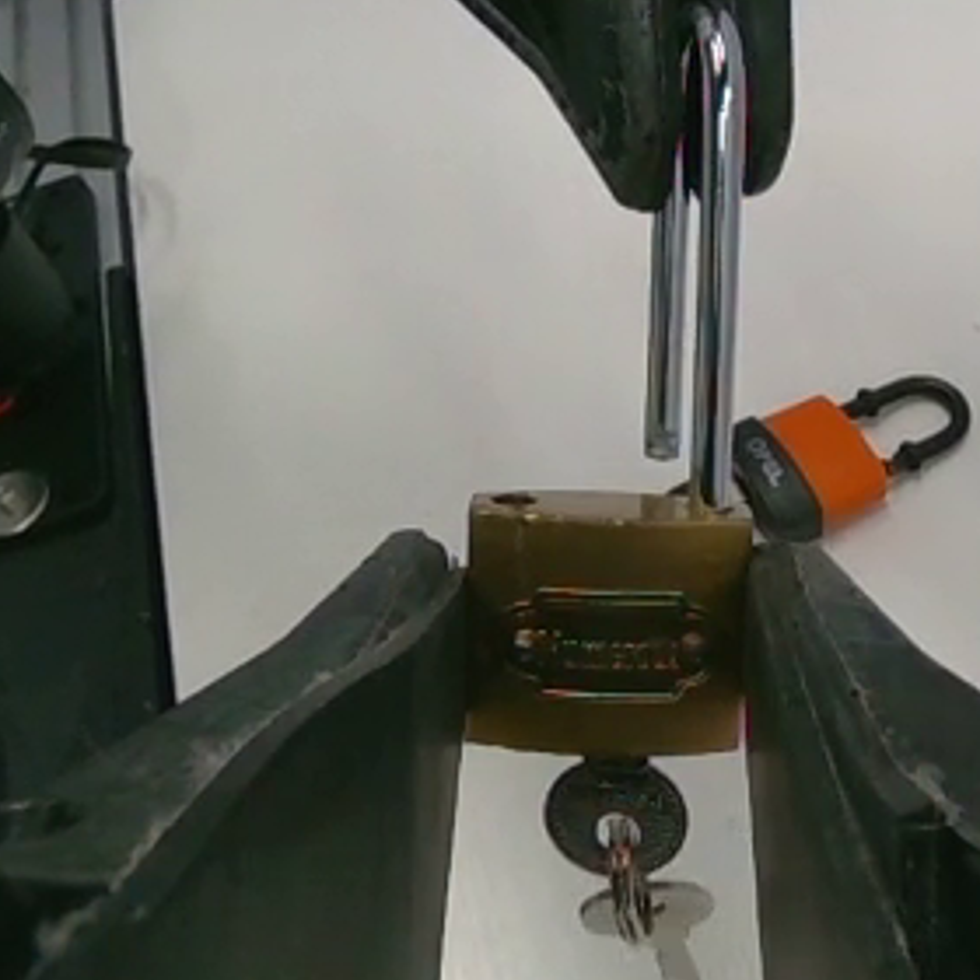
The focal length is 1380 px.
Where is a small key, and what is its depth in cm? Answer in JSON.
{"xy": [677, 971], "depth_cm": 37.3}
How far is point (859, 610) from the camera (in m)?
0.116
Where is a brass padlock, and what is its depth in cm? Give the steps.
Location: (607, 596)
Endpoints: (610, 495), (610, 754)
Apparent size = 754 - 495 = 259 px
Actual size ≈ 2.7 cm
Distance from the camera = focal length · actual size / apparent size = 1380 · 2.7 / 259 = 14.4 cm
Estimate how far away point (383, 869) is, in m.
0.094
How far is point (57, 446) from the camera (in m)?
0.523
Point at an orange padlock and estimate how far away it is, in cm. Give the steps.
Location: (806, 470)
Endpoints: (840, 404), (874, 507)
Apparent size = √((874 - 840)² + (507 - 404)²) = 108 px
Actual size ≈ 3.7 cm
Distance from the camera = focal length · actual size / apparent size = 1380 · 3.7 / 108 = 47.3 cm
